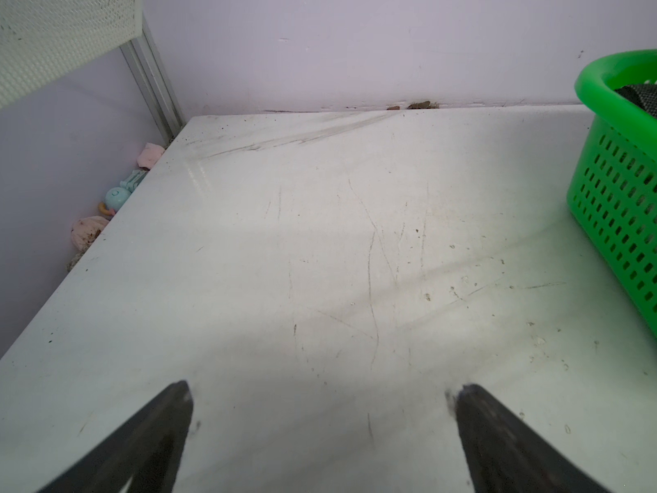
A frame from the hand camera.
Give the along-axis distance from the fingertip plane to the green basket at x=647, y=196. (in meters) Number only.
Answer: 0.094
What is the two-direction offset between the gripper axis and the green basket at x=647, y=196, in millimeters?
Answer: 187 to the right and 38 up
